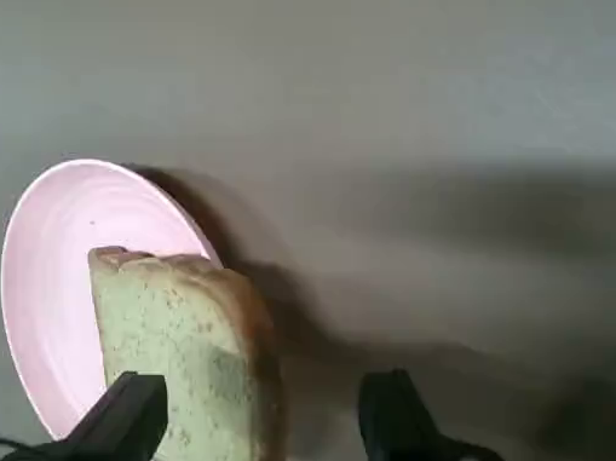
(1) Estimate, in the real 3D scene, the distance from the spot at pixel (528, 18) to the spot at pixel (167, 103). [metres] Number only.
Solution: 0.177
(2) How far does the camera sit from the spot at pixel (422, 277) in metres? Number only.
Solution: 0.201
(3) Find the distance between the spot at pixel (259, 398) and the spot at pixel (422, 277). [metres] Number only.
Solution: 0.084
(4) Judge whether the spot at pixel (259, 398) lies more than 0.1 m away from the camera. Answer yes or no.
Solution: Yes
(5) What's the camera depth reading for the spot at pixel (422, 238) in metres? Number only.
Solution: 0.198
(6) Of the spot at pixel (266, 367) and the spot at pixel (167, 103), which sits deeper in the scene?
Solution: spot at pixel (167, 103)
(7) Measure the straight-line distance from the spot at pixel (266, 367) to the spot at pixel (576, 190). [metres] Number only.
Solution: 0.133
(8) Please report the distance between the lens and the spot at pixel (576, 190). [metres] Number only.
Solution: 0.170
